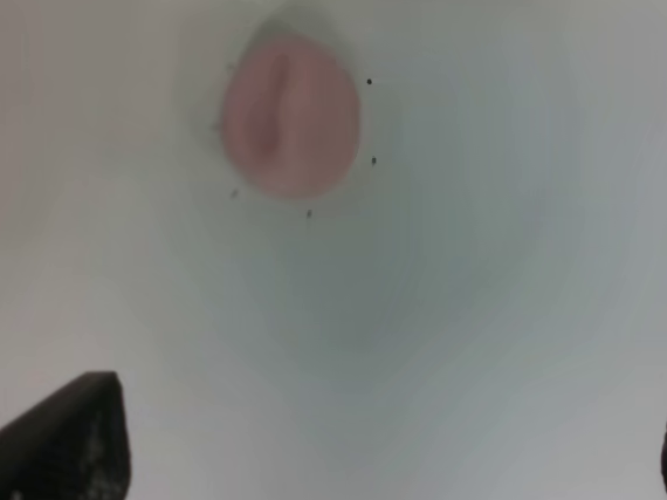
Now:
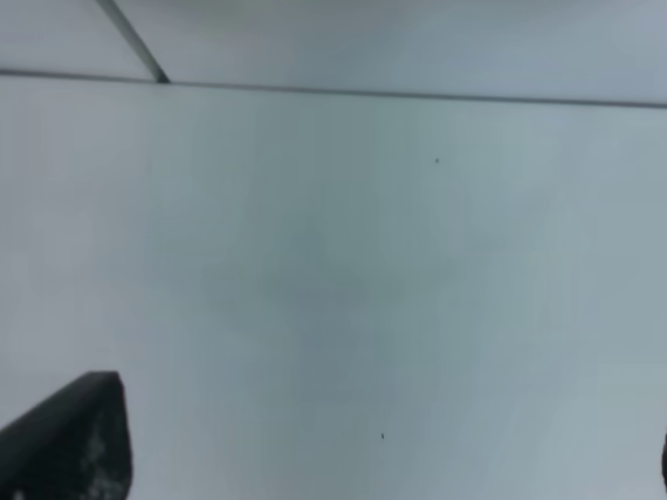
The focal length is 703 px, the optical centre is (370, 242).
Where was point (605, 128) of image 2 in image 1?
out of view
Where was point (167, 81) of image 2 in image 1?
out of view
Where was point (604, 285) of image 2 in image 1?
out of view
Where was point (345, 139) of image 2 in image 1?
out of view
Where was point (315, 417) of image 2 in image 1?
out of view
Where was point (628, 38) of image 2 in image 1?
out of view
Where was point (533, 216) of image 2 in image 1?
out of view
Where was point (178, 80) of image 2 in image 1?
out of view
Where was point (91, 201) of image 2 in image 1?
out of view
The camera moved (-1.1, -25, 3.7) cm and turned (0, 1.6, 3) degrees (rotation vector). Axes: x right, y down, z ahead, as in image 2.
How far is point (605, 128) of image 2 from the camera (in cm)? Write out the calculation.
Same point in image 1: out of view, so can't triangulate
Depth by eye ≈ 31.5 cm
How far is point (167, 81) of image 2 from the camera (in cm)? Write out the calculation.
Same point in image 1: out of view, so can't triangulate
Depth by eye ≈ 31.3 cm
